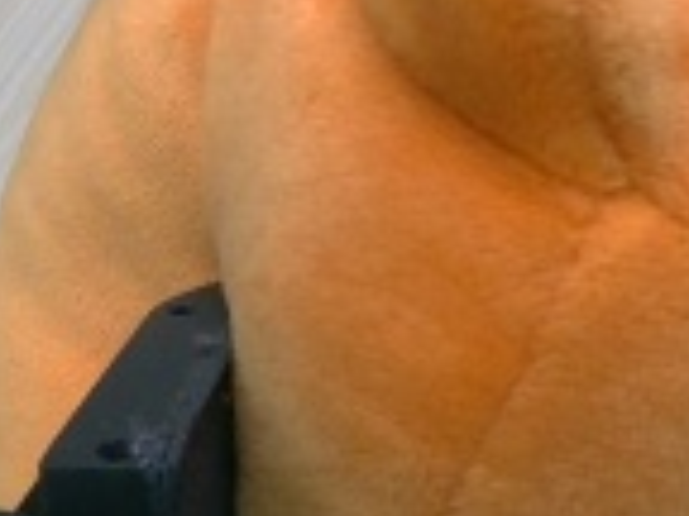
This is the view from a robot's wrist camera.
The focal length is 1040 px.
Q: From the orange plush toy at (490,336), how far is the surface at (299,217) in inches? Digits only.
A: 0.7
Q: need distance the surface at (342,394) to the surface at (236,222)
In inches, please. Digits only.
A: 0.7
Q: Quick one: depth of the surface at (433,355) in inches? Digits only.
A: 2.9
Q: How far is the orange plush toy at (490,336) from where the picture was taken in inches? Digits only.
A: 2.9
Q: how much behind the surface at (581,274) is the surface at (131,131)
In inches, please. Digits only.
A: 0.9
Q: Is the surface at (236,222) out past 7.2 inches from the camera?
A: no
